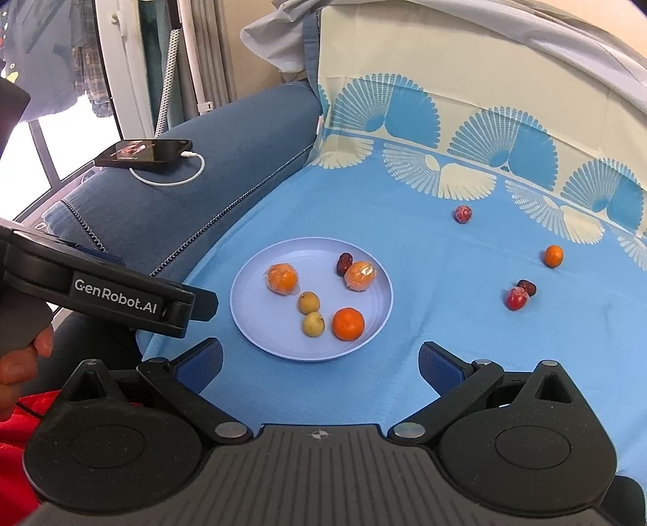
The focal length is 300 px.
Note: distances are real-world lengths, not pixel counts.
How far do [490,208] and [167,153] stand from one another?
563mm

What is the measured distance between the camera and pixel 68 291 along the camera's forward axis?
0.262ft

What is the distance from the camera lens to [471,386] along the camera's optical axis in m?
0.07

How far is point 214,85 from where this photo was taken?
33.86 inches

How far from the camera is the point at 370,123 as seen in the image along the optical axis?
640mm

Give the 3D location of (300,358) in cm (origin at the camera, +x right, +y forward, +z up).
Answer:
(-2.2, 29.7, -8.8)

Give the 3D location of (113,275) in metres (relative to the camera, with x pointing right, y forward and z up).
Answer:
(-0.076, 0.092, -0.001)

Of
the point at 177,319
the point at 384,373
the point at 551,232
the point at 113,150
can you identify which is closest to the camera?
the point at 177,319

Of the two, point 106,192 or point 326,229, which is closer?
point 106,192

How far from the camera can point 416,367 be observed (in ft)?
1.00

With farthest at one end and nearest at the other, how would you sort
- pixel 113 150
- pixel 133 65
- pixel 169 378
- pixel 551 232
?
pixel 133 65, pixel 551 232, pixel 113 150, pixel 169 378

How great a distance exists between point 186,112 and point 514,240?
37.66 inches

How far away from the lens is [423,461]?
0.05 m

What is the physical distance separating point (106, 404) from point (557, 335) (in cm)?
45.6

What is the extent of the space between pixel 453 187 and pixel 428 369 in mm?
542

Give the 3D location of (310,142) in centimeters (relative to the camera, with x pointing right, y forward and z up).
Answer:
(-2.6, 65.5, 29.8)

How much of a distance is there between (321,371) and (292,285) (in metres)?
0.11

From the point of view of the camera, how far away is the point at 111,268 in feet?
0.30

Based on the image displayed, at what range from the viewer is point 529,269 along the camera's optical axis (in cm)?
39.8

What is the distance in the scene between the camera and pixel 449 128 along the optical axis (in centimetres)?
57.7

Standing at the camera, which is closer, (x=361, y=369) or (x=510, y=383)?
(x=510, y=383)

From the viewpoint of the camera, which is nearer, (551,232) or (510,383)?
(510,383)

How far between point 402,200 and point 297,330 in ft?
1.09
